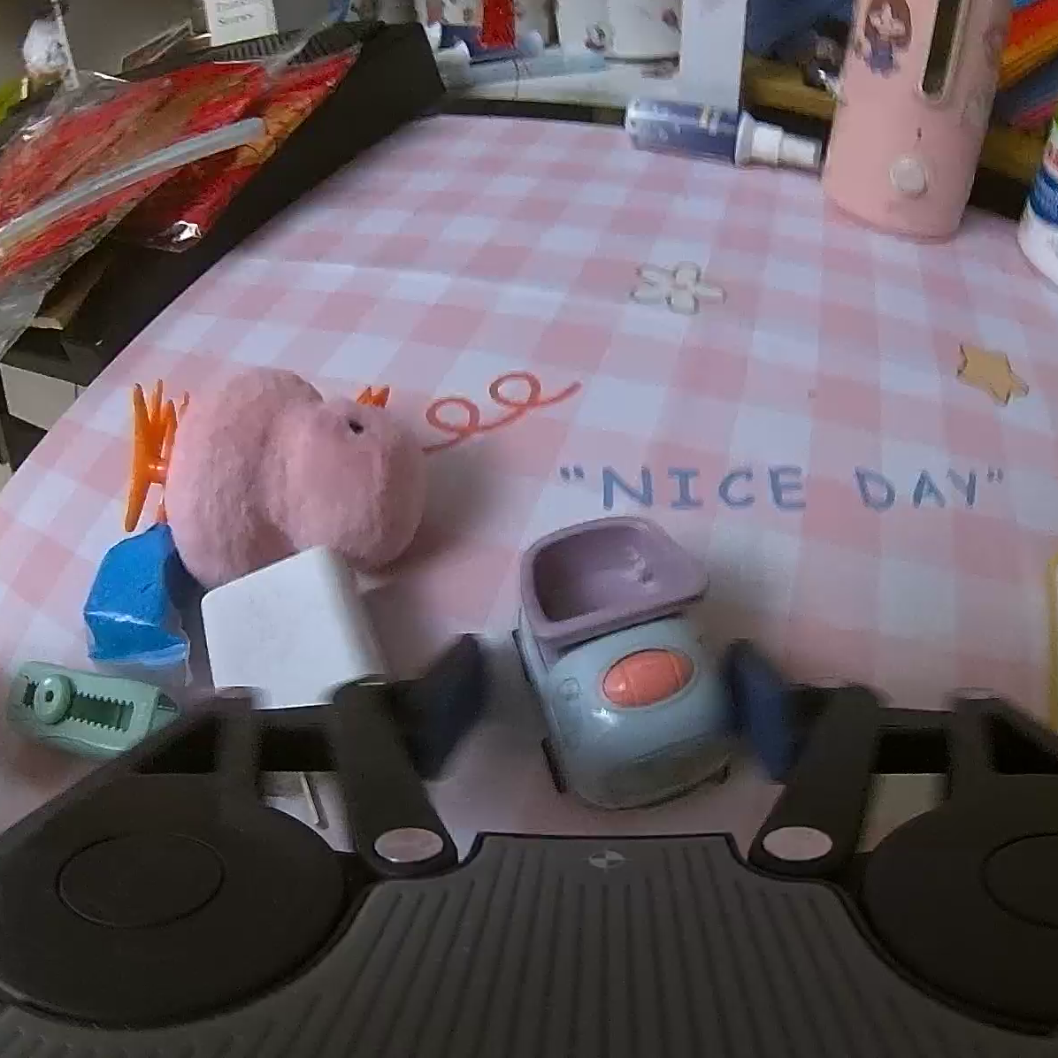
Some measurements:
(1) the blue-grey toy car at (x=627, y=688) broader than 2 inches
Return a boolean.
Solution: False
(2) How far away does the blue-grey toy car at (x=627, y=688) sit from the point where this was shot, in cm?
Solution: About 11.0 centimeters.
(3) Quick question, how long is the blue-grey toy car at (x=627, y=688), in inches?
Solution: About 2.3 inches.
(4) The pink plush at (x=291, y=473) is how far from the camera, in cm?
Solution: About 15.6 centimeters.
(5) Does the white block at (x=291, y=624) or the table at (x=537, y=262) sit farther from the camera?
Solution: The table.
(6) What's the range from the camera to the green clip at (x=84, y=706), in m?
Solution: About 0.135 meters.
